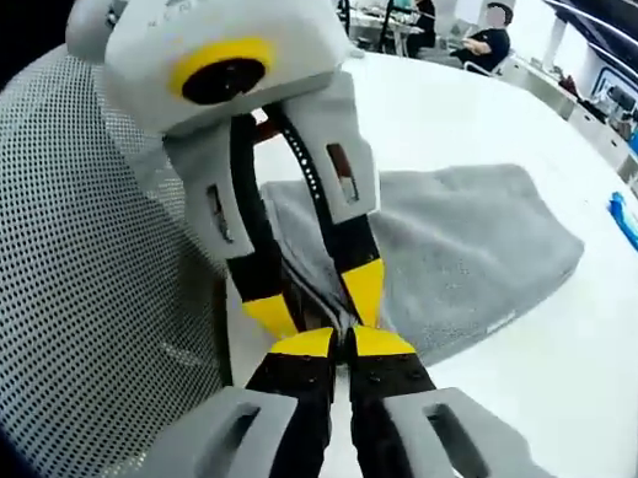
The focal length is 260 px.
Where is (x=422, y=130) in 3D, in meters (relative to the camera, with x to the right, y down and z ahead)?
(0.155, -0.161, 0.346)

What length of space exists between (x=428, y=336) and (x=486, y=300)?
0.217 ft

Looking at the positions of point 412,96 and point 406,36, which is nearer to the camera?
point 412,96

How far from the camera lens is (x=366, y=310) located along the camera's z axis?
0.434ft

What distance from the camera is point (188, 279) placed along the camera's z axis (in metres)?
0.17

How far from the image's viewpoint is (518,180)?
29.7 cm

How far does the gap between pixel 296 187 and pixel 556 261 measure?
31.5 cm

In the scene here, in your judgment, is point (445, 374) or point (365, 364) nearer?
point (365, 364)

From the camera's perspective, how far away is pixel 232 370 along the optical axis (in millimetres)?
152

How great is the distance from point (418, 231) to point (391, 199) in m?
0.04

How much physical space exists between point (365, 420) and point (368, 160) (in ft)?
0.33

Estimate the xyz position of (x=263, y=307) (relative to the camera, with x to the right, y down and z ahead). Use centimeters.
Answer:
(-2.8, 3.5, 12.6)

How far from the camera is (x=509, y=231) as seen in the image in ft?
0.77

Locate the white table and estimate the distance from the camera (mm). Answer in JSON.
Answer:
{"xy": [468, 135], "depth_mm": 357}

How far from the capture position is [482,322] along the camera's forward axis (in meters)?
0.17

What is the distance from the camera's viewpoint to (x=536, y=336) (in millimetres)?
162

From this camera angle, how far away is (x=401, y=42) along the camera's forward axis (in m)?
1.71

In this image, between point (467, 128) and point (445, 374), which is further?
point (467, 128)
